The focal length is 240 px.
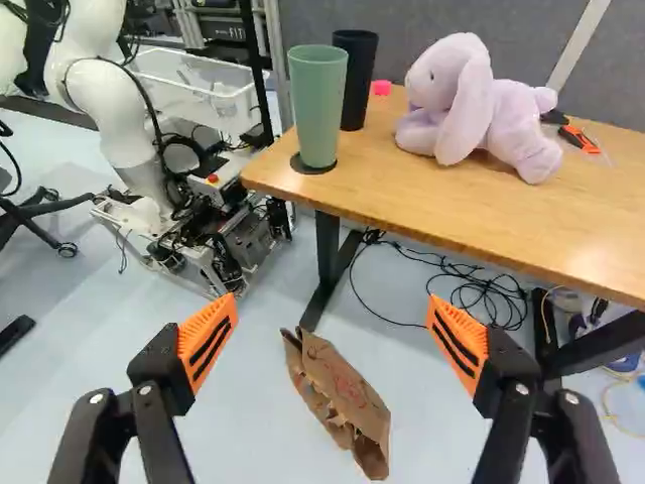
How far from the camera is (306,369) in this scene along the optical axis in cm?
59.6

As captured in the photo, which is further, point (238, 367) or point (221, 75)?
point (238, 367)

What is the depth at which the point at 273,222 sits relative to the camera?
1.076 m

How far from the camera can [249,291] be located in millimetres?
1079

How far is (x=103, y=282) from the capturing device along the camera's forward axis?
1.113 metres

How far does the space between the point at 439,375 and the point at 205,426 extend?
0.821 meters

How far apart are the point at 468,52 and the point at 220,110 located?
0.629 metres

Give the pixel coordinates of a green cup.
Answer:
[318, 112]

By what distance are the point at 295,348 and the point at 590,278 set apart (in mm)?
576

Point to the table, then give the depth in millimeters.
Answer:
(564, 222), 370 millimeters

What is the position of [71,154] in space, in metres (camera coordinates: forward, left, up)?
(1.855, 2.085, 0.773)

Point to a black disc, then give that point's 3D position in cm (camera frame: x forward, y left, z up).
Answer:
(311,170), at (44.3, 3.7, 14.8)

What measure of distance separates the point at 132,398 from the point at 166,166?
754 millimetres

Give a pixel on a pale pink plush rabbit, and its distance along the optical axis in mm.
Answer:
(484, 112), 377 mm

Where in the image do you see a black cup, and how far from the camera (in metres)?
[355, 81], 0.460 metres

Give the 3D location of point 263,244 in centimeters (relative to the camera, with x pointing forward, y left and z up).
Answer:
(105.8, 30.0, 3.0)

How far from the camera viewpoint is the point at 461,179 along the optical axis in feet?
1.418

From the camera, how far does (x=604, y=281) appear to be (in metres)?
0.304

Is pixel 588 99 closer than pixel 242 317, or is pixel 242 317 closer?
pixel 588 99

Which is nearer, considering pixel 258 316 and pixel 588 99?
pixel 588 99

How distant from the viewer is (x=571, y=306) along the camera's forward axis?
3.190 ft

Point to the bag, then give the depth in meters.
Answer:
(348,387), 0.678 meters

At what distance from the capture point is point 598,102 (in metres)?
0.593
